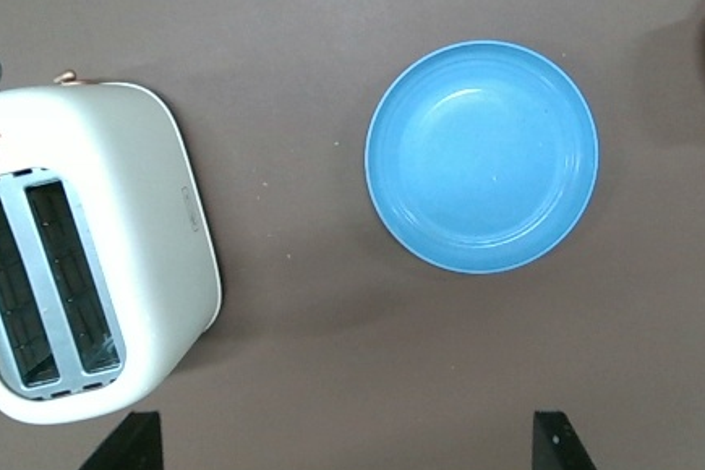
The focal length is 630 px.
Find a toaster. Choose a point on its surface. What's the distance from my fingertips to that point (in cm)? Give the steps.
Where the fingertips would meet: pixel (349, 424), depth ≈ 16.4 cm
Toaster: pixel (57, 196), depth ≈ 40.9 cm
Ahead = object depth - fingertip depth = 40.9 - 16.4 = 24.5 cm
Right of the fingertips ≈ -20.7 cm
Down from the fingertips ≈ -5.6 cm
Total distance = sqrt(ahead^2 + right^2 + down^2) = sqrt(24.5^2 + (-20.7)^2 + (-5.6)^2) = 32.6 cm
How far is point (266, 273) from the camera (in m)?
0.571
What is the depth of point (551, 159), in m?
0.553
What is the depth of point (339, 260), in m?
0.570
